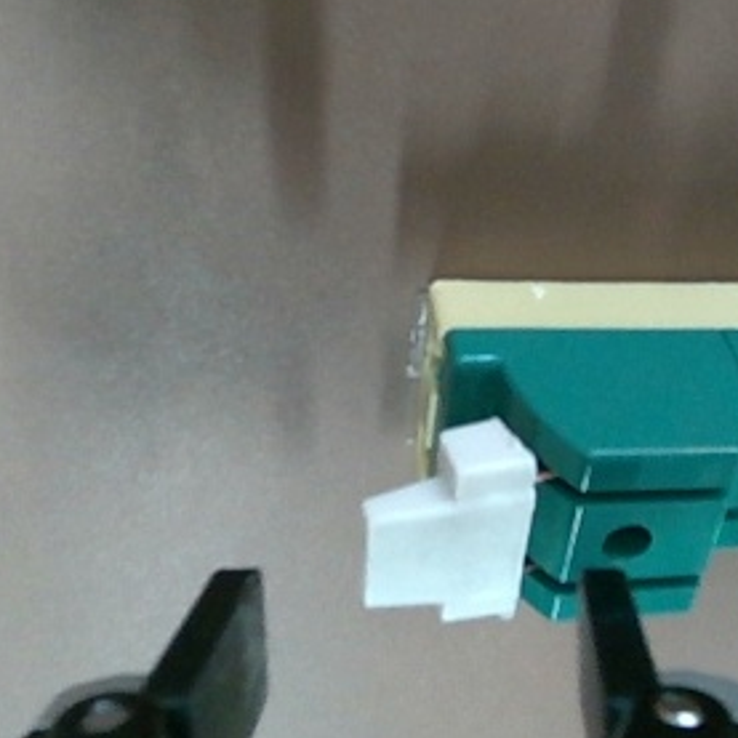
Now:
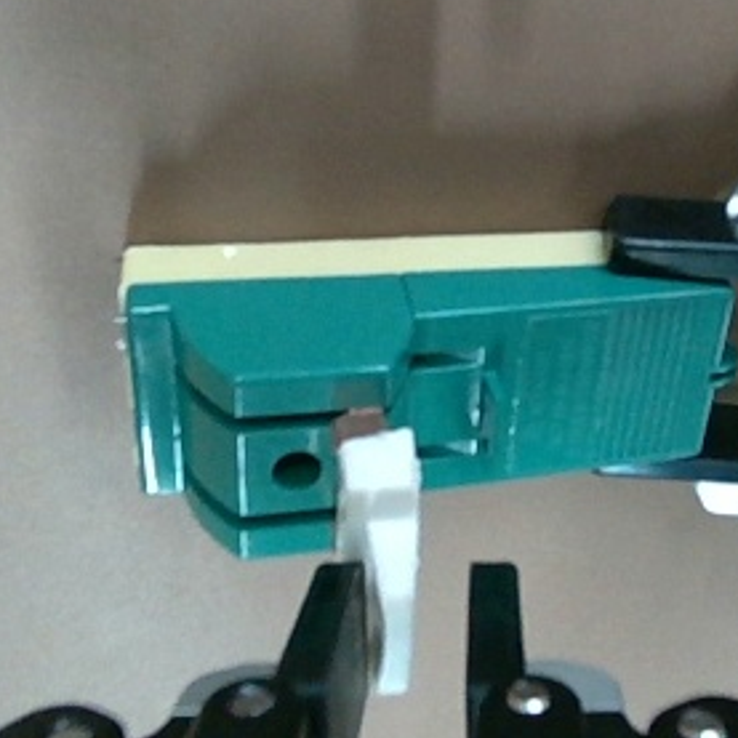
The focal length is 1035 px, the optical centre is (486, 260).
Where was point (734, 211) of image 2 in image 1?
out of view
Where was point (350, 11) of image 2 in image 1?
[704, 60]
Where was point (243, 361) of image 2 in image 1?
[589, 431]
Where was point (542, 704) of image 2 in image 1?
on the gripper
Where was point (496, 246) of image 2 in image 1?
out of view
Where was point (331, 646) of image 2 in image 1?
on the gripper
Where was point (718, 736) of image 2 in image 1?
on the gripper
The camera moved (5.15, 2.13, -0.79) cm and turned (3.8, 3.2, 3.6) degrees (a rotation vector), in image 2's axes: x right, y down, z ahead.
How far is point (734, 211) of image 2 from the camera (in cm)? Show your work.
Match in image 1: out of view, so can't triangulate
Depth ≈ 21.3 cm
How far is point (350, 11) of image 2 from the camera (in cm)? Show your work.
Match in image 1: (704, 60)
Lens distortion: small
Corrected for the turn = (704, 60) rotated by (-3.8, -3.2, -3.6) degrees = (632, 121)
Shift in x = 632 - 350 = 282 px
Pixels from centre = 632 - 486 = 146 px
Depth = (focal length * move right - pixels from centre * move ahead) / shift = (1035 * 5.15 - 146 * (-0.79)) / 282 = (5330.25 - (-115.34)) / 282 = 5445.59 / 282 = 19.3 cm
